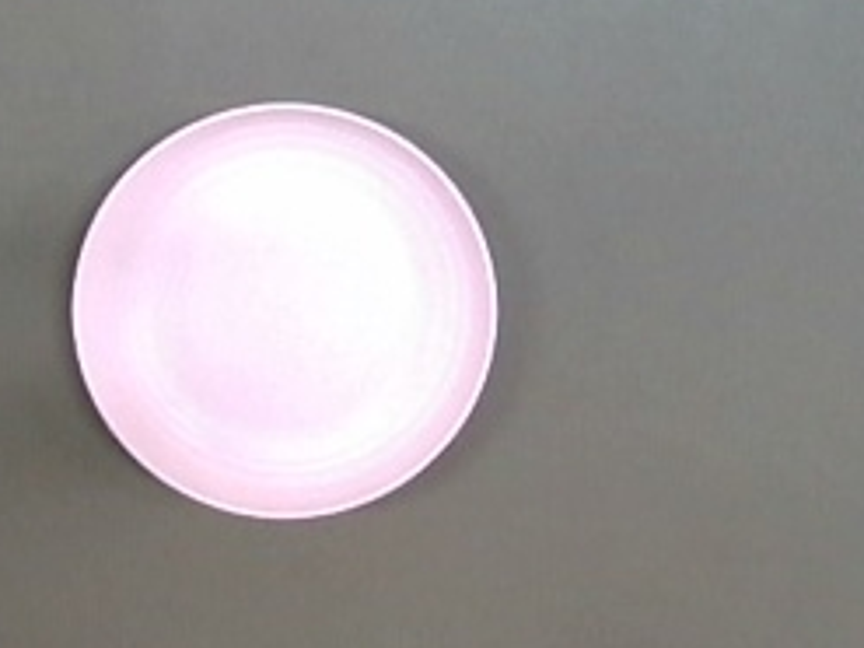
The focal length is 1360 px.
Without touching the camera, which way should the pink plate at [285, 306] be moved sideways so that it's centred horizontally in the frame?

right

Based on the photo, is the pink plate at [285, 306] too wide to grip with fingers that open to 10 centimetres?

yes

